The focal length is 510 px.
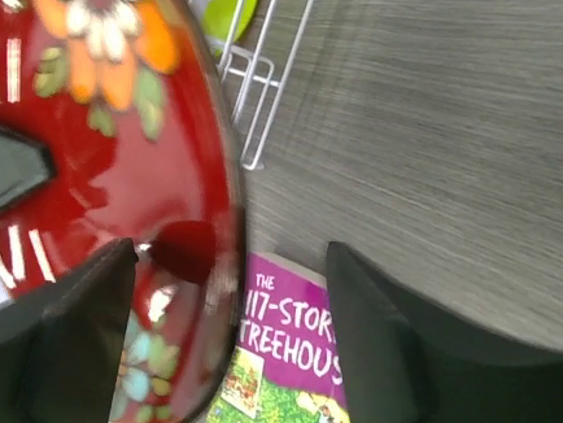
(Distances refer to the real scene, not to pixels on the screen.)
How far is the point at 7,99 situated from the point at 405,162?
0.682ft

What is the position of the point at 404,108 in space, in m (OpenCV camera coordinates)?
(0.071, -0.060, 0.300)

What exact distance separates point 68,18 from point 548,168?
20.9 centimetres

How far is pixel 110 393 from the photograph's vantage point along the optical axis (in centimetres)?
11.6

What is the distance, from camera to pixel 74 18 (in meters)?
0.143

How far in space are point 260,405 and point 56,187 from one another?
0.206m

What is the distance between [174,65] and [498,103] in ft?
0.642

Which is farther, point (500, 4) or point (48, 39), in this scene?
point (500, 4)

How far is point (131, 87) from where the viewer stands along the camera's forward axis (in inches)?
5.32

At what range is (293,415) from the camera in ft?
0.978

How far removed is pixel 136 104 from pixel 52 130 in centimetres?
5.2

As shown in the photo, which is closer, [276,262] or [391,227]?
[391,227]

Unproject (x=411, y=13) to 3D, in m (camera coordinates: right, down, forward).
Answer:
(0.077, -0.118, 0.303)

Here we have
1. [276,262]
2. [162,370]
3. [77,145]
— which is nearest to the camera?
[162,370]

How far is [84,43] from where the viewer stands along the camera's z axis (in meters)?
0.145

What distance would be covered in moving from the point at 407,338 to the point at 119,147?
102 mm

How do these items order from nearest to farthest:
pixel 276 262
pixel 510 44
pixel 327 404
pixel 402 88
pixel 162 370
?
pixel 162 370
pixel 510 44
pixel 327 404
pixel 402 88
pixel 276 262

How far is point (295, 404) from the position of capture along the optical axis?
298 millimetres

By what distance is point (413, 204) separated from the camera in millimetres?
287

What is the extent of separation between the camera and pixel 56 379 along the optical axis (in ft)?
0.265

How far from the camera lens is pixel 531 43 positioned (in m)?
0.249

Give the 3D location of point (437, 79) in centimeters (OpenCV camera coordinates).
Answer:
(8.6, -7.3, 28.5)

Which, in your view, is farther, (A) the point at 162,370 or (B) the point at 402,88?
(B) the point at 402,88
